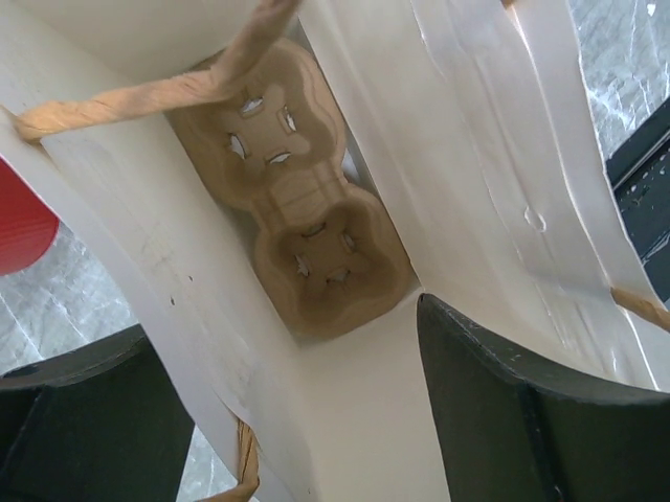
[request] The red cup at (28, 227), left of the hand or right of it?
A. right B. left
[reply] B
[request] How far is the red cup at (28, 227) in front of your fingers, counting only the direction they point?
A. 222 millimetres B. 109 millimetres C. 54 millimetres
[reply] B
